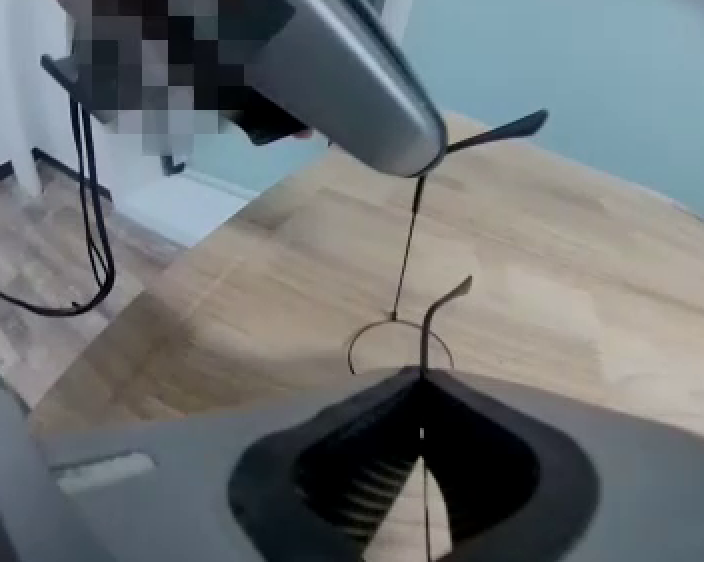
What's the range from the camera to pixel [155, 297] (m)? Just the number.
0.172
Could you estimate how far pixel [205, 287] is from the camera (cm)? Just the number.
18.3
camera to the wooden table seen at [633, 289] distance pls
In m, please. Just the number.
0.223
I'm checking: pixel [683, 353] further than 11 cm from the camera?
Yep.
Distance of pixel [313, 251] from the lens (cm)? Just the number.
21.6
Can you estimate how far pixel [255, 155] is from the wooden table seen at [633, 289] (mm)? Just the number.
1437
